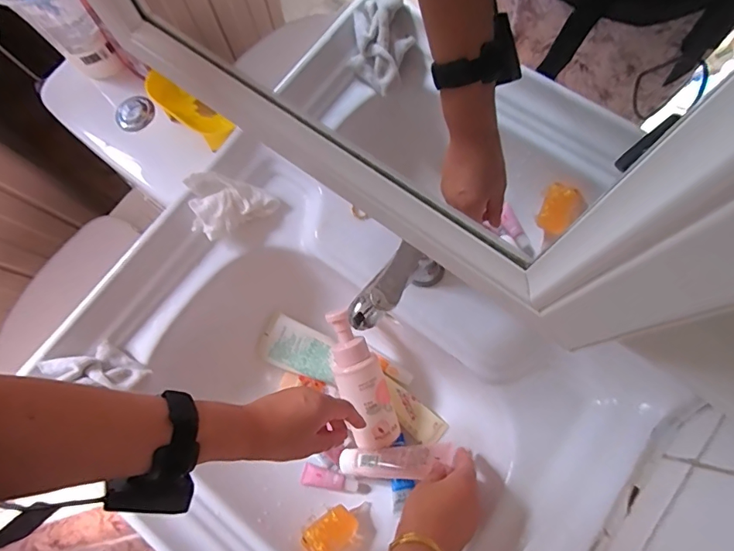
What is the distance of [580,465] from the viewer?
19.39 inches

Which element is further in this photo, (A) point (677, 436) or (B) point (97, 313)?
(B) point (97, 313)

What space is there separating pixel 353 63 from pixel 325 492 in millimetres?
588

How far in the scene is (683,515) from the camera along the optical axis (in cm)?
38.3

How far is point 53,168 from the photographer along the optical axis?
60.61 inches

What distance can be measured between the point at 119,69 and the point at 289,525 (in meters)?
0.688

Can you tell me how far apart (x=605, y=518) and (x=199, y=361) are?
19.67 inches

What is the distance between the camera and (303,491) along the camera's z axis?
0.590m

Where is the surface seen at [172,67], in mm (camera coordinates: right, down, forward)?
(-120, -128, 283)

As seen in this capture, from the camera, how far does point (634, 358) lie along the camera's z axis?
507mm

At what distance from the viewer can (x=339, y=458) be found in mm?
610

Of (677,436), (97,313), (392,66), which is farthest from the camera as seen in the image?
(392,66)

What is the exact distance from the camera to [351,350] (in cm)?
58.4

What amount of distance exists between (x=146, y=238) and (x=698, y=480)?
2.034 ft

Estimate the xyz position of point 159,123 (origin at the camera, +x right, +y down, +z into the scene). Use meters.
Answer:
(-0.340, -0.250, 0.753)

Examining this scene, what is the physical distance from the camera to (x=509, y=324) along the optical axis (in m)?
0.502

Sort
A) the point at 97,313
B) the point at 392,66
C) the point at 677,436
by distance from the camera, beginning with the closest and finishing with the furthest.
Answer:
1. the point at 677,436
2. the point at 97,313
3. the point at 392,66

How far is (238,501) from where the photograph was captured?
542 mm

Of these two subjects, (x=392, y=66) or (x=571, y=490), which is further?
(x=392, y=66)

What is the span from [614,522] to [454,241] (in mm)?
389

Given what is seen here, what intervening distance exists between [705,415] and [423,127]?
0.502 meters

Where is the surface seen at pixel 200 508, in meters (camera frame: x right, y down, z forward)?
(-0.182, 0.255, 0.502)
